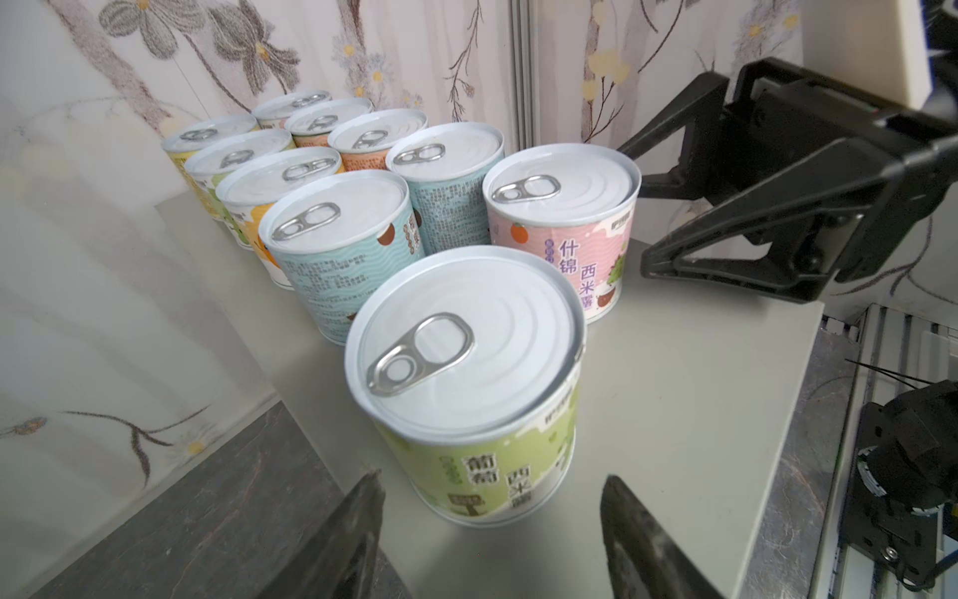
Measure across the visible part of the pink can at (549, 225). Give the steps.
Physical size ≈ 6.5 cm
Edges: (488, 215), (628, 240)
Size in pixels = √((628 - 488)² + (240 - 215)²) = 142 px
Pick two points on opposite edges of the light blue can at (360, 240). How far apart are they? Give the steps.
Physical size ≈ 6.7 cm
Edges: (291, 284), (412, 208)
Size in pixels = √((412 - 291)² + (284 - 208)²) = 143 px
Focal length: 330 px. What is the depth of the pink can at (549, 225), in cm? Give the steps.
Depth = focal length × physical size / size in pixels = 330 × 6.5 / 142 = 15.1 cm
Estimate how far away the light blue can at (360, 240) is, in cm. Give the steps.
Depth = focal length × physical size / size in pixels = 330 × 6.7 / 143 = 15.5 cm
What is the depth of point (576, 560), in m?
0.111
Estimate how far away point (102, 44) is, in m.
0.350
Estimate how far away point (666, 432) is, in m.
0.137
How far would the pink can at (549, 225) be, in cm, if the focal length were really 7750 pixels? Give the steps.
Depth = focal length × physical size / size in pixels = 7750 × 6.5 / 142 = 354.8 cm
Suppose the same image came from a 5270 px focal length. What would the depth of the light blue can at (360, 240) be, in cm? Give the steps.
Depth = focal length × physical size / size in pixels = 5270 × 6.7 / 143 = 246.9 cm
